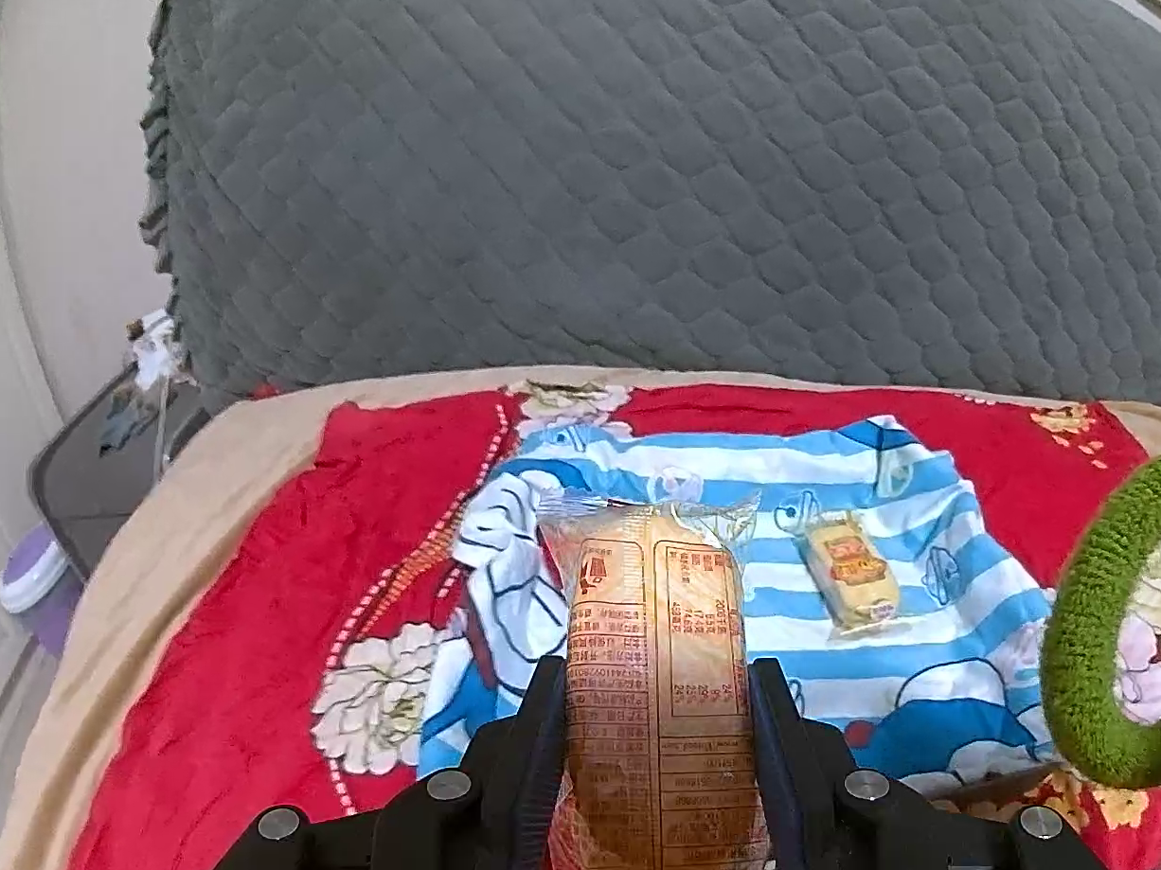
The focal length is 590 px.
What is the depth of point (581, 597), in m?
0.114
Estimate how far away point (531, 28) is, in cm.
37.4
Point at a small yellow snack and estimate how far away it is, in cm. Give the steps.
Location: (852, 574)
Edges: (817, 586), (879, 555)
Span in pixels = sqrt((879 - 817)^2 + (586 - 555)^2) = 69 px
True span: about 4.2 cm
Depth = focal length * true span / span in pixels = 590 * 4.2 / 69 = 35.9 cm
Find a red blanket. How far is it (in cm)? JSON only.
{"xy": [229, 679], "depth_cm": 27.1}
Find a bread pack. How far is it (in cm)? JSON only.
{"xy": [660, 707], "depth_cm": 10.7}
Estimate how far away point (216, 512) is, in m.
0.391
